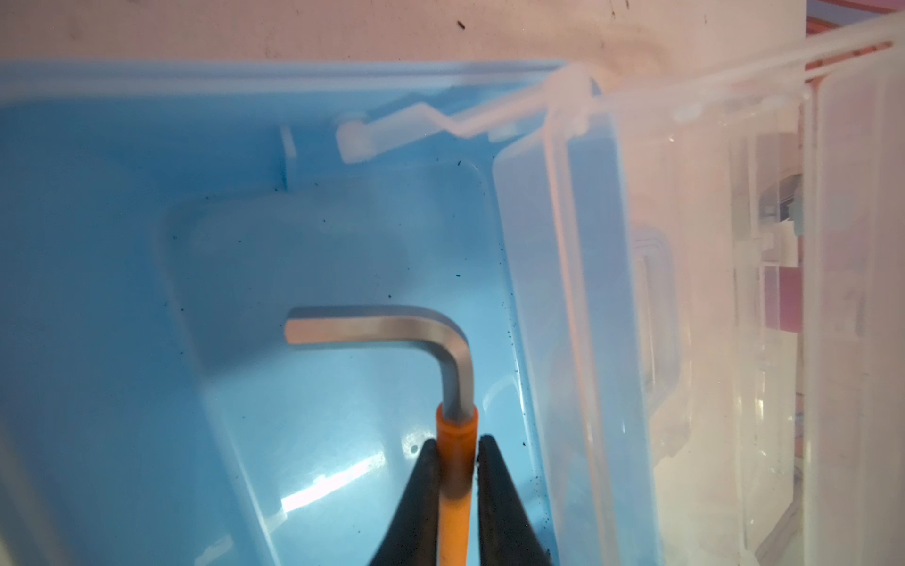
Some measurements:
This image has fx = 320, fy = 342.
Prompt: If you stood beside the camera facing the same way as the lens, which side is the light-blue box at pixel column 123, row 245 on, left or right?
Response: Left

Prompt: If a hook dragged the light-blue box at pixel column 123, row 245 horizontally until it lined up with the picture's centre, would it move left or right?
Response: Right

